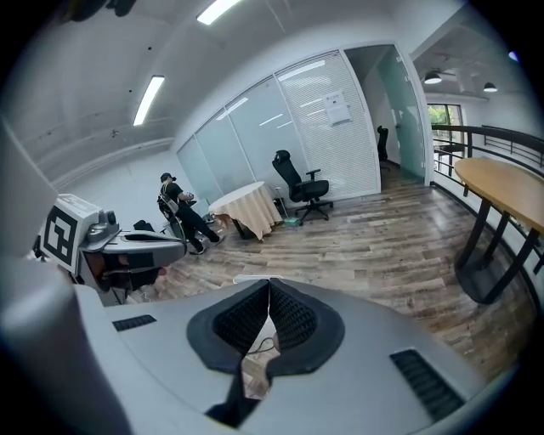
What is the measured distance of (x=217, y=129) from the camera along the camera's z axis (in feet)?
7.539

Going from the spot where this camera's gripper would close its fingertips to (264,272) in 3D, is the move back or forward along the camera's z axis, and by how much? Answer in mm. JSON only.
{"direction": "forward", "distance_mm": 1234}

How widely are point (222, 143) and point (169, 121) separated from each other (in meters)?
2.226

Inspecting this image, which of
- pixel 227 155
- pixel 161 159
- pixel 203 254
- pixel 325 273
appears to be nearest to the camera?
pixel 325 273

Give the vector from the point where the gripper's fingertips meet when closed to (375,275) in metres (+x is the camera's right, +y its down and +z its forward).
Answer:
(0.850, 0.433, 0.695)

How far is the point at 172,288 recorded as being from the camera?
154.3 centimetres

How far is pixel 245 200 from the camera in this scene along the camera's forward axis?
64.92 inches

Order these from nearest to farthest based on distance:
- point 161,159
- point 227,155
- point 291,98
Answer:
point 291,98 < point 227,155 < point 161,159

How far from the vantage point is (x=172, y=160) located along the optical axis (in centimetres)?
309.9

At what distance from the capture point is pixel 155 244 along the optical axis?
12.4 cm

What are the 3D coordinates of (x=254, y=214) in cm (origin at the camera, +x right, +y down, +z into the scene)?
(-21.3, -0.9, 174.3)

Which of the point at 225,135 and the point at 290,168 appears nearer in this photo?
the point at 290,168

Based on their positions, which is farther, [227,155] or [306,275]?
[227,155]

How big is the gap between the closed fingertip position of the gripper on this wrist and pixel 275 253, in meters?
1.505

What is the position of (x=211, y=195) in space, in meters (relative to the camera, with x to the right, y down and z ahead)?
(-1.618, -0.532, 3.321)

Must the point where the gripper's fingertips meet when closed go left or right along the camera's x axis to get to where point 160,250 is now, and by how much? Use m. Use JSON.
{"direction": "left", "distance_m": 0.125}

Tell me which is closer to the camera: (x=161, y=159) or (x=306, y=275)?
(x=306, y=275)

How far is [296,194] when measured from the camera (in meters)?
1.826

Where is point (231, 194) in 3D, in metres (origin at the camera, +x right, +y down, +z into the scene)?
(-0.638, -0.335, 2.061)

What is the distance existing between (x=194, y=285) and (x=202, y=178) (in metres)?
2.670

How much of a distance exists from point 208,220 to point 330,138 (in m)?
3.469

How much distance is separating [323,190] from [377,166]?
1061 mm

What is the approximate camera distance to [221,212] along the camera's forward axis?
66.66 inches

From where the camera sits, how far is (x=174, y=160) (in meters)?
3.136

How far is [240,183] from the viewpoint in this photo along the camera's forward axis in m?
2.748

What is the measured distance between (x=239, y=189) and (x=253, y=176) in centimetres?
50.9

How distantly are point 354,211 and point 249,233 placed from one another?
173.0 cm
